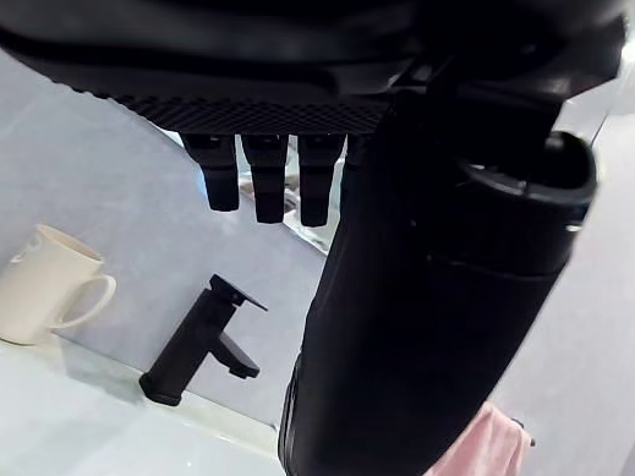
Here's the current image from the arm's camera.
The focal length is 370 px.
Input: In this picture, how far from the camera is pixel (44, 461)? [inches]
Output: The camera is 15.2 in from pixel (44, 461).
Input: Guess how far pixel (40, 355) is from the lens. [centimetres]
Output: The depth is 41.8 cm.
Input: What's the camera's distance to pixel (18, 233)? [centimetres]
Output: The camera is 45.8 cm from pixel (18, 233).
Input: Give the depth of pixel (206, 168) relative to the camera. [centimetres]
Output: Maybe 15.5 cm.
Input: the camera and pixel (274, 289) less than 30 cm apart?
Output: no
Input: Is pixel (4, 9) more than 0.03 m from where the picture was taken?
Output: yes
